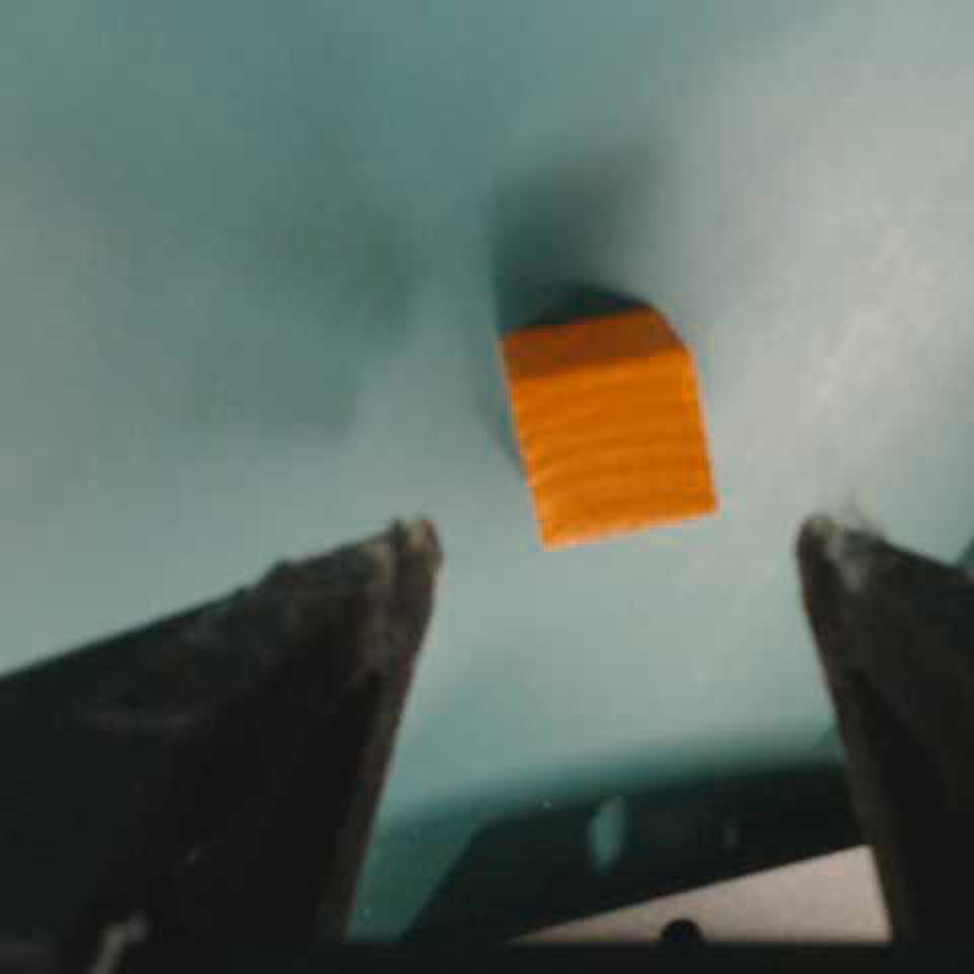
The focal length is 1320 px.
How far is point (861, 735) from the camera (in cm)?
13.3
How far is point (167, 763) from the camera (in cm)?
8.5
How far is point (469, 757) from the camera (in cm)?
22.2
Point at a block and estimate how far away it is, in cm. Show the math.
Pixel: (605, 406)
Edges: (520, 442), (701, 407)
Size in pixels = √((701 - 520)² + (442 - 407)²) = 184 px
True size ≈ 2.5 cm
Depth = focal length × true size / size in pixels = 1320 × 2.5 / 184 = 17.9 cm
